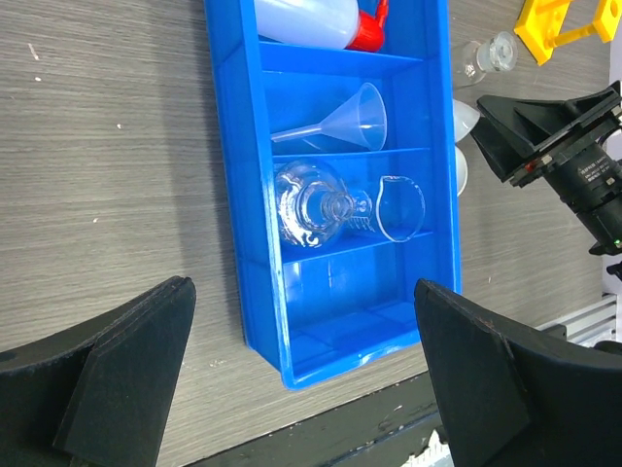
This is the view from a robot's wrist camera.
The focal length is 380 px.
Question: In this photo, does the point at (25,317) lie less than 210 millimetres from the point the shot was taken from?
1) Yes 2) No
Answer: 2)

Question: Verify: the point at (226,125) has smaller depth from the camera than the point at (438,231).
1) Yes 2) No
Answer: 1)

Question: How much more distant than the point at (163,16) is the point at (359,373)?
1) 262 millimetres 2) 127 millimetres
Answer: 2)

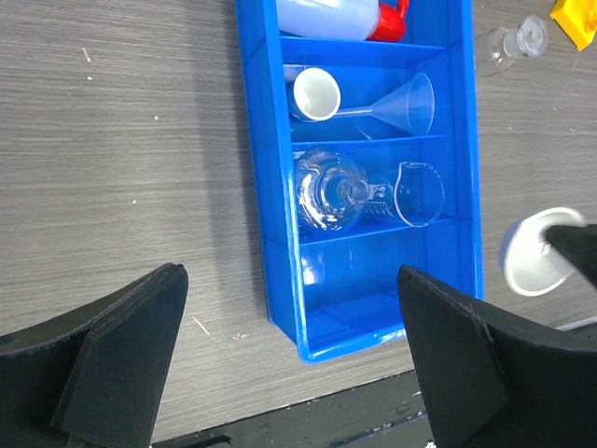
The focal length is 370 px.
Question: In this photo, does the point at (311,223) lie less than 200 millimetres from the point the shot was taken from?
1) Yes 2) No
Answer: 2)

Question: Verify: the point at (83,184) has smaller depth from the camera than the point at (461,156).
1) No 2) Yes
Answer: 2)

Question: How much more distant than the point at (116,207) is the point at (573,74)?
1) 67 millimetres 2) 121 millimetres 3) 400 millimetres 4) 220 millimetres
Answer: 4)

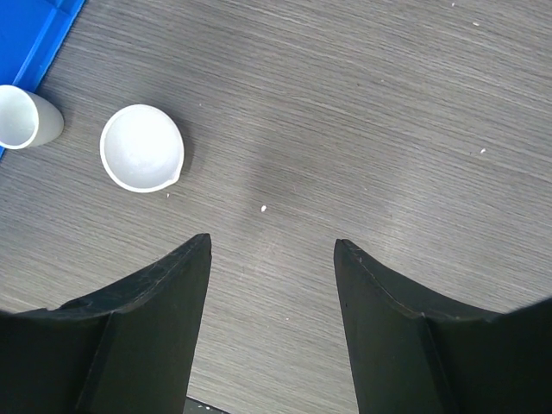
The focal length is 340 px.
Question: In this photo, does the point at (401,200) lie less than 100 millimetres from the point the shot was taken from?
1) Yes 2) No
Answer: 2)

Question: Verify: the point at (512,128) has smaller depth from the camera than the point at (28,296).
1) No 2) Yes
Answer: 2)

